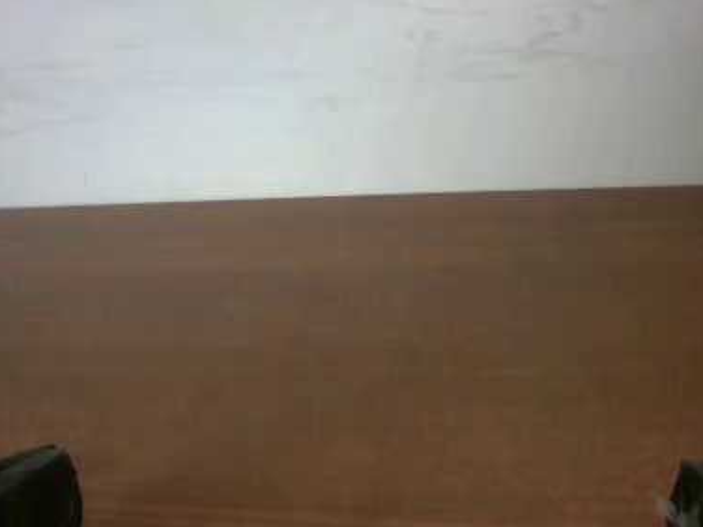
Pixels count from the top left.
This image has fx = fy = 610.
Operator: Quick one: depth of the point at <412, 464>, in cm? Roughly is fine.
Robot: The depth is 31 centimetres.
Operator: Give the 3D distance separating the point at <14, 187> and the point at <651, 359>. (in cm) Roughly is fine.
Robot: Just about 64 centimetres.
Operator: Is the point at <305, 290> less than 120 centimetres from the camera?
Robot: Yes.
